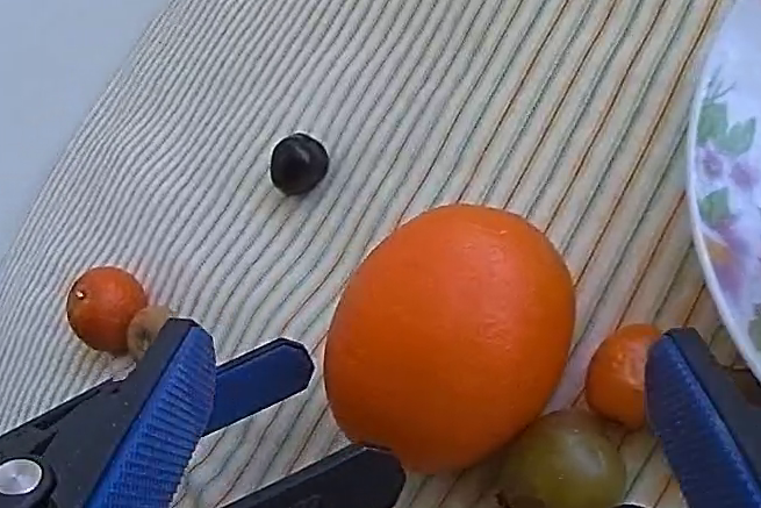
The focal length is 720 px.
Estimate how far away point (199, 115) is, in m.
0.361
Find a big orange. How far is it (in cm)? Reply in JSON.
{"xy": [454, 319], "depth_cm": 16.7}
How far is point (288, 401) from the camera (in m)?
0.239
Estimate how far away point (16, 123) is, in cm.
40.1
